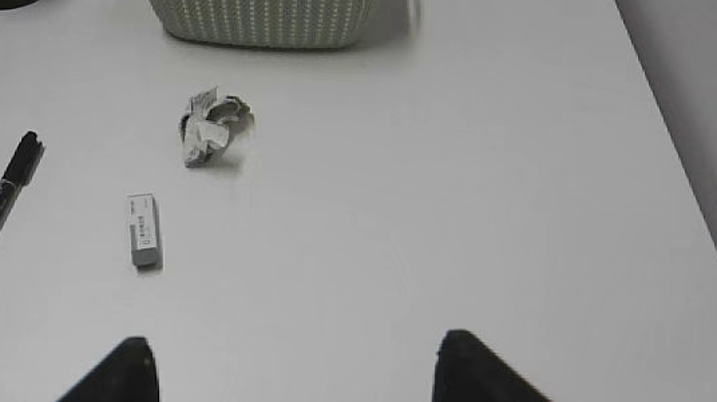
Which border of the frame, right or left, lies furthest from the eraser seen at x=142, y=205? right
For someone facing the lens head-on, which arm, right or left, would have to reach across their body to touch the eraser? left
